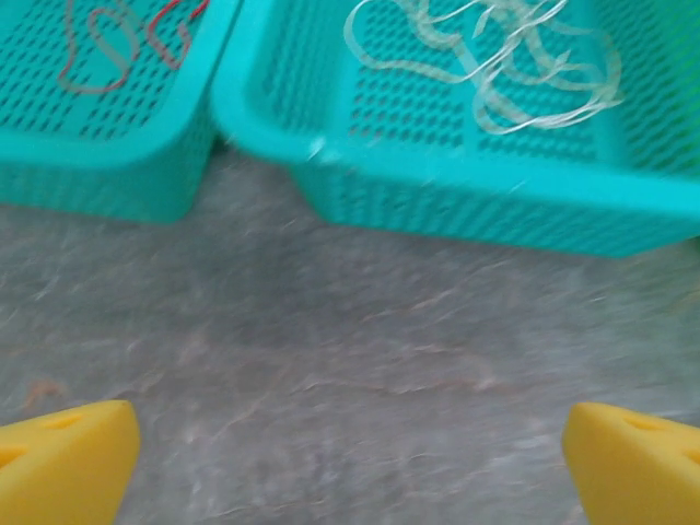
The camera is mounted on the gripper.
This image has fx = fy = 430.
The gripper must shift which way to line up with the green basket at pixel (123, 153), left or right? Going by the photo, left.
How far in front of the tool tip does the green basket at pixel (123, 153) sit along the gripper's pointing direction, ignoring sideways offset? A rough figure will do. Roughly 3 inches.
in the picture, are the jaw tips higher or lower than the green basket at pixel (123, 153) The jaw tips are lower in the picture.
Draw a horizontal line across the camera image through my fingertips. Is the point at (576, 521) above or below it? The point at (576, 521) appears below the fingertips in the camera image.
